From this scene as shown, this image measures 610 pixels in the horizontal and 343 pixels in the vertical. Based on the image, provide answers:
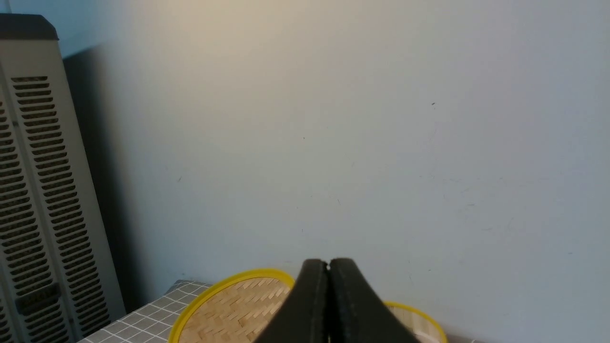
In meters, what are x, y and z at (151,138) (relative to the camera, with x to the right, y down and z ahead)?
(-0.422, -0.106, 1.127)

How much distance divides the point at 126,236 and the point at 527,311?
3.728ft

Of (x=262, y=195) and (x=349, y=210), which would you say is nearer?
(x=349, y=210)

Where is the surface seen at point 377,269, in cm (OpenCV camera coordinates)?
(11.9, 17.1, 81.4)

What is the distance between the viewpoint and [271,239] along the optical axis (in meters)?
0.963

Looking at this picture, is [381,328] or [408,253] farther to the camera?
[408,253]

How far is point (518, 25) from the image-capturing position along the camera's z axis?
0.573 m

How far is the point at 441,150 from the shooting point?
680mm

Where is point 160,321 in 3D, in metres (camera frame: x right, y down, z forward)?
(-0.342, 0.317, 0.969)

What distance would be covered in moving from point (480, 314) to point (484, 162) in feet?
0.847

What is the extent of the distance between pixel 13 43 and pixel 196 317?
0.814m

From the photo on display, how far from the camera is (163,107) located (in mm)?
1064

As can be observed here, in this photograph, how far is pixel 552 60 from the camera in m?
0.561

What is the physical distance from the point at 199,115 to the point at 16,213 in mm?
511

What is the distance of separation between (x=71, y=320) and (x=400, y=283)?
875mm

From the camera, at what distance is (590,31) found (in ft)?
1.735

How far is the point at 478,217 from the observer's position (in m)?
0.673

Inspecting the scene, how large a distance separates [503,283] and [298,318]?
67.8 centimetres

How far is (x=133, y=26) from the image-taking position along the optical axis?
41.23 inches

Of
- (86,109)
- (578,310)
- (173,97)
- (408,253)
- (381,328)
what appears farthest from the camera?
(86,109)

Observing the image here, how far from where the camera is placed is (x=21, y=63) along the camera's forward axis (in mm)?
1076

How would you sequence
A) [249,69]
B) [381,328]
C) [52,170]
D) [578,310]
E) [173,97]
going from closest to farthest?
[381,328] → [578,310] → [249,69] → [173,97] → [52,170]
